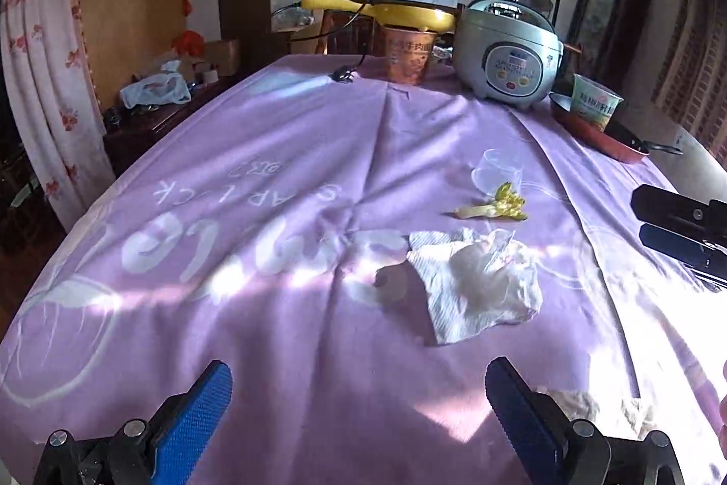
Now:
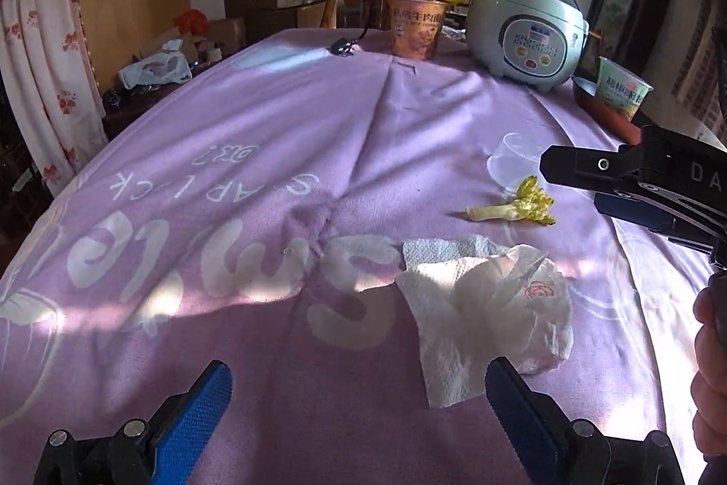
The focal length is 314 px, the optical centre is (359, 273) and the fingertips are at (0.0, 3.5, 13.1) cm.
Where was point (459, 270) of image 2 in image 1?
[452, 250]
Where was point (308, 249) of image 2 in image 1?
[338, 239]
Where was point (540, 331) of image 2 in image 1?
[514, 288]
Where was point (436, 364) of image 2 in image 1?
[440, 312]
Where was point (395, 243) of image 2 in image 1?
[403, 234]
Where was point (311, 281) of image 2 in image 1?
[343, 261]
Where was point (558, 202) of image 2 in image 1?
[530, 202]
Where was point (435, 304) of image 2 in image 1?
[436, 272]
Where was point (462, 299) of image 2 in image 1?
[455, 269]
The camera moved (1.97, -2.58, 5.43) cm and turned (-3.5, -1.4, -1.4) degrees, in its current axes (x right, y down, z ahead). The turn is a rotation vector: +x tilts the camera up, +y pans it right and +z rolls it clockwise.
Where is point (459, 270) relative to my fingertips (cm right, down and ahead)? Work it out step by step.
Match in image 1: (452, 250)
Lens distortion: small
Without the rotation = (452, 250) rotated by (3.5, 1.4, 1.4) degrees = (462, 233)
Shift in y = 233 - 270 = -37 px
Pixels from centre = 233 - 273 = -40 px
Depth = (focal length * move down - pixels from centre * move ahead) / shift = (314 * (-2.58) - (-40) * 5.43) / (-37) = (-810.12 - (-217.2)) / (-37) = -592.92 / (-37) = 16.0 cm
Right of the camera ~ 5.3 cm
Down from the camera ~ -0.2 cm
Offset = (right, down, depth) - fingertips = (5.3, -0.2, 16.0) - (0.0, 3.5, 13.1) = (5.3, -3.7, 2.9) cm
If I closed now, would that point be between the fingertips? no
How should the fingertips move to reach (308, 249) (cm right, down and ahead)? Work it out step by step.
Match in image 1: (338, 239)
Lens distortion: small
Without the rotation = (338, 239) rotated by (3.5, 1.4, 1.4) degrees = (347, 219)
Shift in x = 347 - 308 = 39 px
Pixels from centre = 347 - 359 = -12 px
Depth = (focal length * move right - pixels from centre * move ahead) / shift = (314 * 1.97 - (-12) * 5.43) / 39 = (618.58 - (-65.16)) / 39 = 683.74 / 39 = 17.5 cm
Right of the camera = (x - centre x) * depth / focal length = (308 - 359) * 17.5 / 314 = -2.8 cm
Down from the camera = (y - centre y) * depth / focal length = (249 - 273) * 17.5 / 314 = -1.3 cm
Offset = (right, down, depth) - fingertips = (-2.8, -1.3, 17.5) - (0.0, 3.5, 13.1) = (-2.8, -4.8, 4.4) cm
If I closed now, would that point be between the fingertips? no
